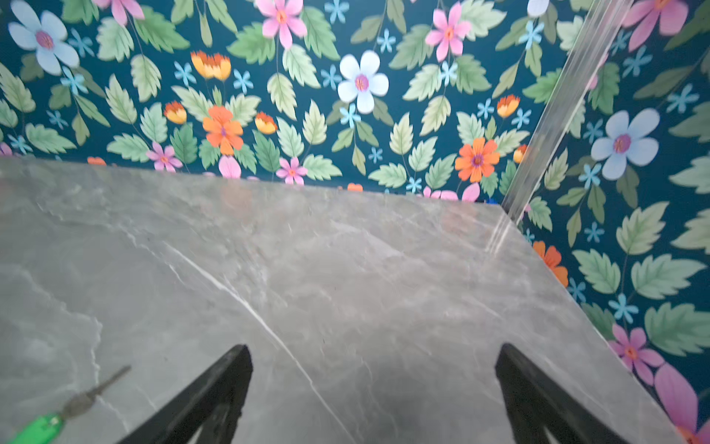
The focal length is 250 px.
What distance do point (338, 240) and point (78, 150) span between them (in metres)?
0.544

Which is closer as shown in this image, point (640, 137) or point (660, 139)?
point (660, 139)

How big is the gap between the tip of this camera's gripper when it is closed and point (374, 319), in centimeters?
18.8

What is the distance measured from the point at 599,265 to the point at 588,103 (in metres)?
0.244

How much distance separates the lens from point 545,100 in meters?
0.448

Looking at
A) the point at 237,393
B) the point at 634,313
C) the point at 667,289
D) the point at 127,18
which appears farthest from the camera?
the point at 127,18

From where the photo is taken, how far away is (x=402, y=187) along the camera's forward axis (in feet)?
1.735

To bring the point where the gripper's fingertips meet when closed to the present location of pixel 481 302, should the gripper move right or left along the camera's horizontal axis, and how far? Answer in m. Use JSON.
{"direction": "right", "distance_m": 0.137}

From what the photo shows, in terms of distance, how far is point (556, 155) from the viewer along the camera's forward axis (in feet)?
1.516

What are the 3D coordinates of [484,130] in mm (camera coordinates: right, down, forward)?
(212, -149, 472)

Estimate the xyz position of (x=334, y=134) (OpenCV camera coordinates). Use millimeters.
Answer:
(-72, -141, 471)

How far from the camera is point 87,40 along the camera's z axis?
0.391 metres

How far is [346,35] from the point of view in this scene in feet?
1.294

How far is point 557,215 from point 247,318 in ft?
1.682

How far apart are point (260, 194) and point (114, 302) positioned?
23.0cm

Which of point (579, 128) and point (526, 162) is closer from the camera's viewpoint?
point (579, 128)

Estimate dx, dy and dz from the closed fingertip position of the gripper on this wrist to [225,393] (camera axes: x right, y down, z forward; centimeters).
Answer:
(-4.6, 0.3, -1.5)

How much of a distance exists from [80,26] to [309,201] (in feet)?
1.389

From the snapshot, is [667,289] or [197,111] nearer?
[667,289]

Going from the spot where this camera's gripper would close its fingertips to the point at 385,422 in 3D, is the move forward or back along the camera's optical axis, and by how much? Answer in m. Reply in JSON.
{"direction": "forward", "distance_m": 0.106}

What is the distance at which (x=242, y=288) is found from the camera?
0.928 feet

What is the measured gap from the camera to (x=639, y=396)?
9.49 inches

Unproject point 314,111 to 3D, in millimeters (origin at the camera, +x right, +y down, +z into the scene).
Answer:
(-104, -174, 450)

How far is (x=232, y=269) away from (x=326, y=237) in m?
0.128

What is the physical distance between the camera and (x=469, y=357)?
25.2 cm

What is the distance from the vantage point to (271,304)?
27.2 cm

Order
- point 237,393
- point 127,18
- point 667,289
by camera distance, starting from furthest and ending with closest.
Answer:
point 127,18 > point 667,289 > point 237,393
